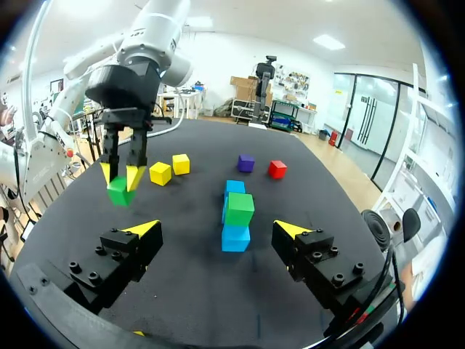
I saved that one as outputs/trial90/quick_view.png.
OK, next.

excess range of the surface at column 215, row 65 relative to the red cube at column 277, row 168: 3.20 m
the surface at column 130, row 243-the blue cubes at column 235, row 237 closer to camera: the surface at column 130, row 243
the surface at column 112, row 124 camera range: 0.17 m
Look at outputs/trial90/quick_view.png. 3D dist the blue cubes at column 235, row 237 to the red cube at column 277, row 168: 0.21 m
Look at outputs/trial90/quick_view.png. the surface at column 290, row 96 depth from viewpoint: 3.87 m
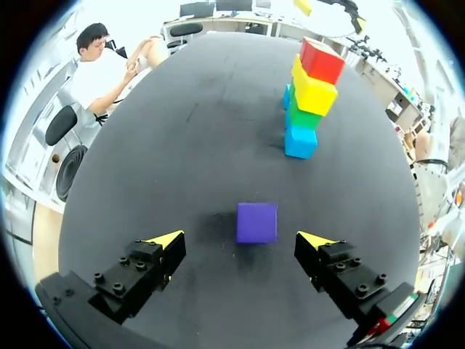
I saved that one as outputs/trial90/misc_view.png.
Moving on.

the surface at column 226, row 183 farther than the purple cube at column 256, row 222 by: 0.04 m
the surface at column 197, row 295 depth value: 0.11 m
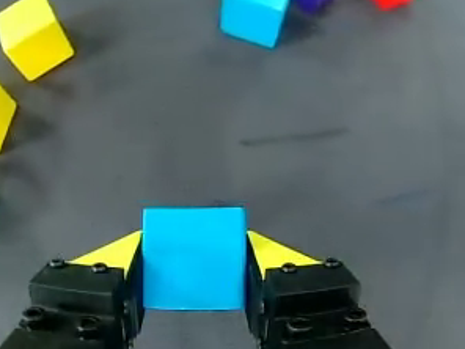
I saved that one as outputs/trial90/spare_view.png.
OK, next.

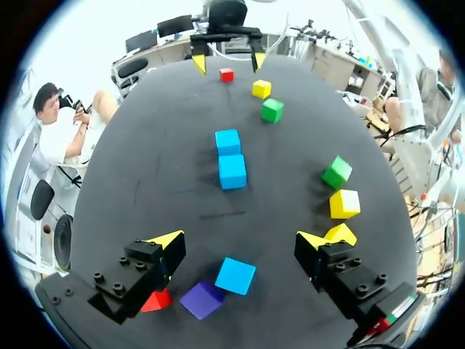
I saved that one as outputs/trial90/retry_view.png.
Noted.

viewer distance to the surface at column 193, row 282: 0.14 m
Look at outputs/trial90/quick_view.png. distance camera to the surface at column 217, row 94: 3.94 m
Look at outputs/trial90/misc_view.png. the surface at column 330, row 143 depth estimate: 0.19 m
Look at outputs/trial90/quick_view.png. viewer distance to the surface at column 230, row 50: 3.32 m
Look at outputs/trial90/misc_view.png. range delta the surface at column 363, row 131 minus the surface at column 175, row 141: 0.04 m
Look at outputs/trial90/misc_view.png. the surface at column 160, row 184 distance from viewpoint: 0.15 m
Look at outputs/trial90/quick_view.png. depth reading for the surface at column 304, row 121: 4.11 m
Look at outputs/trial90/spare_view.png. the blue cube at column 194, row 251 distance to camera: 0.09 m
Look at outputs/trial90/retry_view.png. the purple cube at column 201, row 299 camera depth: 0.10 m
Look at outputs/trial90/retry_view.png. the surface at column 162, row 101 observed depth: 0.31 m
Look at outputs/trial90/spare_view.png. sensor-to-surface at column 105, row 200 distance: 0.14 m
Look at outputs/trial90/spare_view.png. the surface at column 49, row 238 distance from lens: 0.13 m
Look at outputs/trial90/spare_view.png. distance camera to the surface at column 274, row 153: 0.15 m
